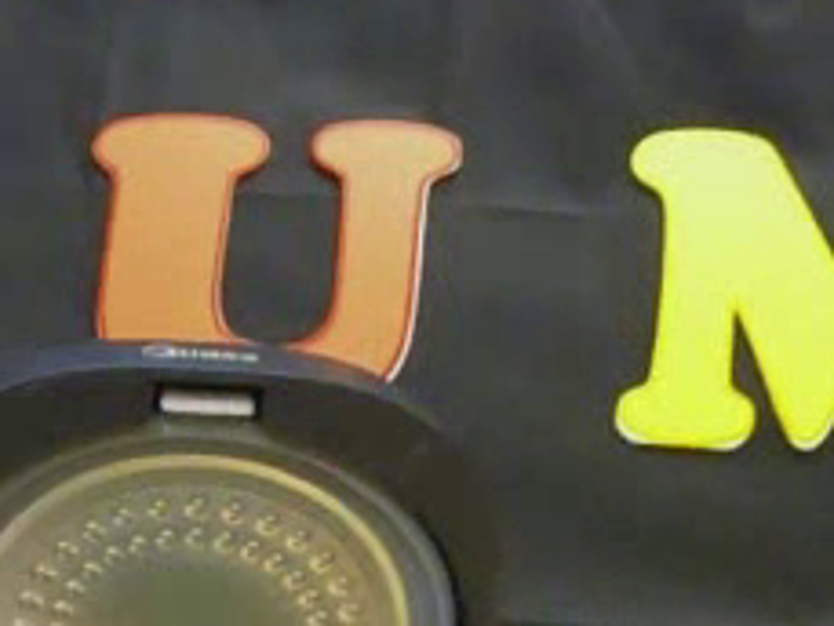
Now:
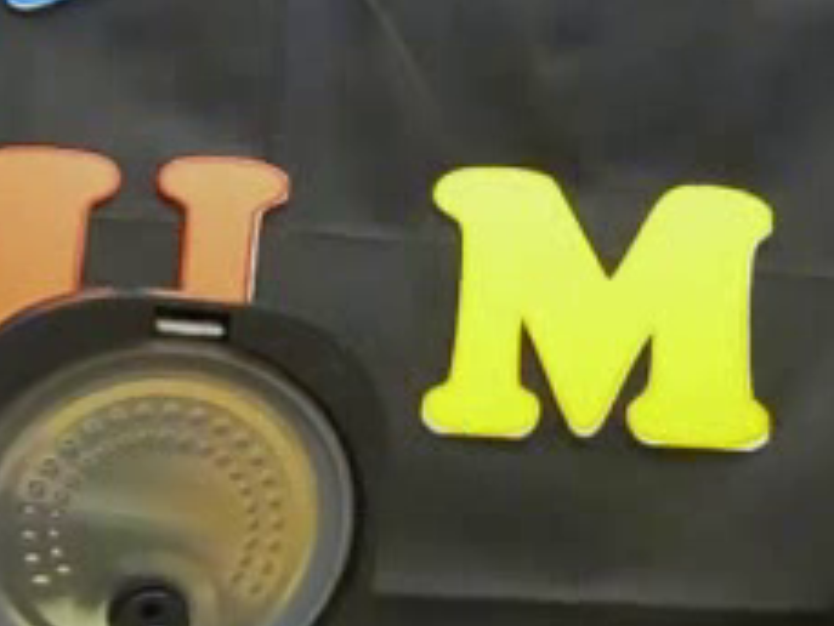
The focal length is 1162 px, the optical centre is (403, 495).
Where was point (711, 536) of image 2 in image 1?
out of view
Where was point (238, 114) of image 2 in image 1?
[403, 72]
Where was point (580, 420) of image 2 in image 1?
[802, 430]
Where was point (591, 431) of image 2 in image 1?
[815, 443]
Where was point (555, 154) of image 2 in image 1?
[773, 114]
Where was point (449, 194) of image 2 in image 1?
[650, 161]
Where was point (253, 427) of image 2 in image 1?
[307, 523]
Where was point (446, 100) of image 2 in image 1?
[643, 52]
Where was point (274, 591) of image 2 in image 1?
out of view
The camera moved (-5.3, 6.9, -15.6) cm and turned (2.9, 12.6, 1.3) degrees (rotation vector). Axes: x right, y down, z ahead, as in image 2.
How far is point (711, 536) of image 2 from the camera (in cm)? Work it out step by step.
In image 1: out of view, so can't triangulate
Estimated depth ≈ 118.2 cm
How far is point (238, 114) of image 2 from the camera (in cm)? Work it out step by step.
In image 1: (403, 72)
Lens distortion: too large to triangulate
Estimated depth ≈ 114.8 cm
